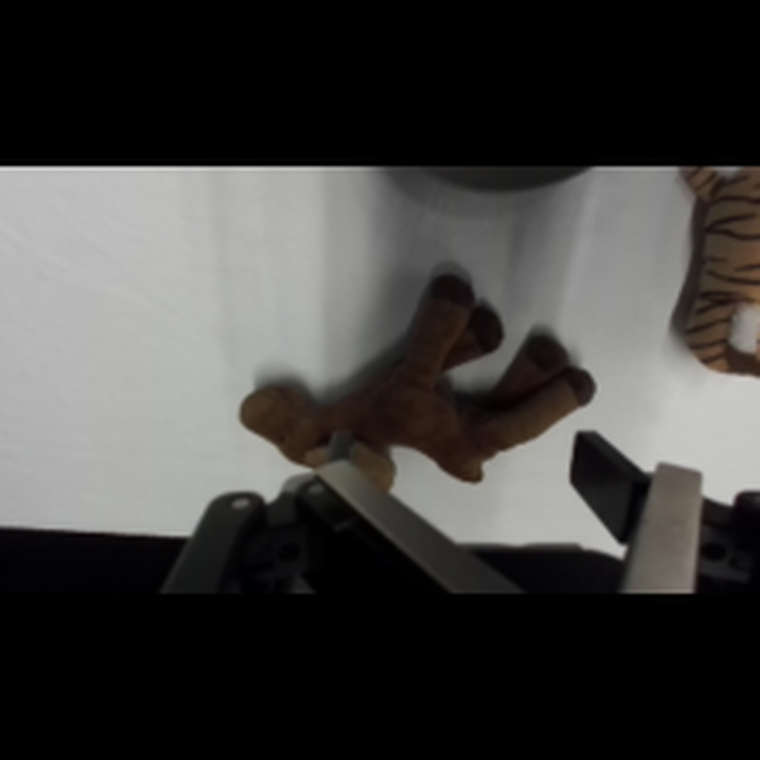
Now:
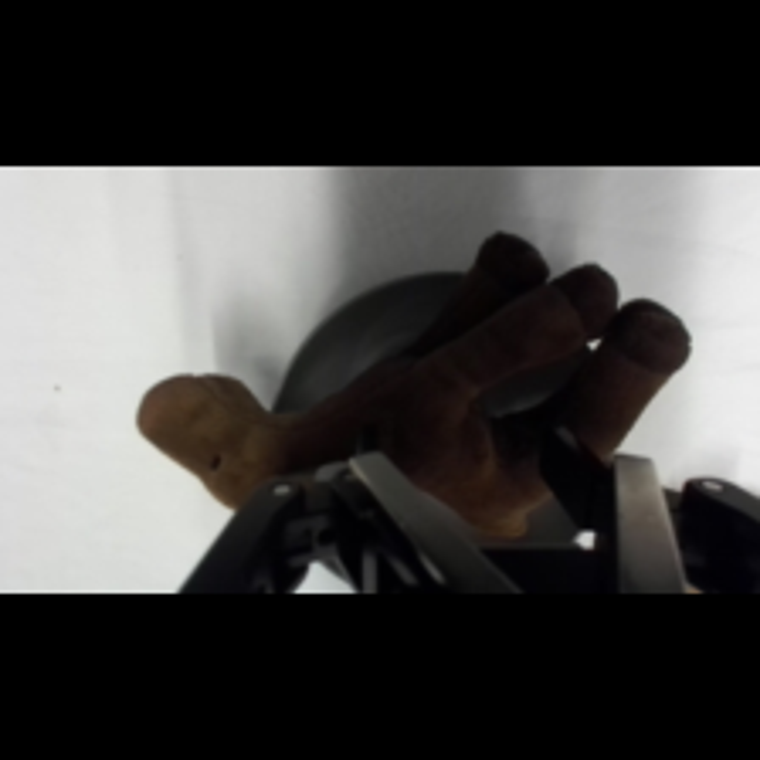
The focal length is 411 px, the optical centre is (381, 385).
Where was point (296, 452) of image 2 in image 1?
moved
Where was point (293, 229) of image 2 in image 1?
out of view
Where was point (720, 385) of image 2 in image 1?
out of view
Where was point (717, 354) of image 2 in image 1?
out of view
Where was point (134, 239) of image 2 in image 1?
out of view
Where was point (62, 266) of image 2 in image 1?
out of view
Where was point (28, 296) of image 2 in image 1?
out of view
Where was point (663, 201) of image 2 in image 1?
out of view
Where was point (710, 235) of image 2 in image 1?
out of view
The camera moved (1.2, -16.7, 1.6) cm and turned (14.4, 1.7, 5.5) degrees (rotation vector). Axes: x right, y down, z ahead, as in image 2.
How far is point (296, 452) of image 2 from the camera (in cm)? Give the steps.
In image 1: it moved, so can't triangulate
Depth by eye ≈ 14.1 cm
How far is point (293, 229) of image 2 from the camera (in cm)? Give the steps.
In image 1: out of view, so can't triangulate
Depth by eye ≈ 24.6 cm
